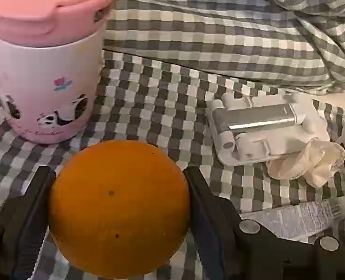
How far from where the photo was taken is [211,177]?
224mm

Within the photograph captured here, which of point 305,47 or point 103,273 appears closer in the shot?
point 103,273

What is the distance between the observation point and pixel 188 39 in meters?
0.25

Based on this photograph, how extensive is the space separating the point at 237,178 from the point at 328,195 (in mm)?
96

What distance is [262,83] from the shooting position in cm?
28.7

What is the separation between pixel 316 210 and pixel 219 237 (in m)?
0.17

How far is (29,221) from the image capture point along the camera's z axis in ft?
0.25

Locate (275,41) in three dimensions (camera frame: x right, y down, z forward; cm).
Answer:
(10.6, -9.2, 25.9)

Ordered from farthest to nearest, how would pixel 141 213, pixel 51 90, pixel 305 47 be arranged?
pixel 305 47 → pixel 51 90 → pixel 141 213

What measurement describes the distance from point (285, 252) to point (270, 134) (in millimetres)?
159

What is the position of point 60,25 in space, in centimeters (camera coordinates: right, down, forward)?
(-5.2, -5.4, 12.0)

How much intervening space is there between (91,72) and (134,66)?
8.7cm

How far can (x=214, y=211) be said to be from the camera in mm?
91

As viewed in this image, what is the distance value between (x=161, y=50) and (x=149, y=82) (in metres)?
0.03

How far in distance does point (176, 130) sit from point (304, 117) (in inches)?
4.42

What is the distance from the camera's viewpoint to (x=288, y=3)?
0.23 meters

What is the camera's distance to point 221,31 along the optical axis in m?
0.25

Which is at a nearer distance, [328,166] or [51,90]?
[51,90]

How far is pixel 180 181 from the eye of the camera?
0.10 metres

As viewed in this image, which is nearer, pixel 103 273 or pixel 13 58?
pixel 103 273

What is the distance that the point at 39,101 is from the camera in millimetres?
168

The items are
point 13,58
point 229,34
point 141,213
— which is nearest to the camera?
point 141,213

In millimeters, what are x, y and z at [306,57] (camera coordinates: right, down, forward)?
(147, -80, 273)
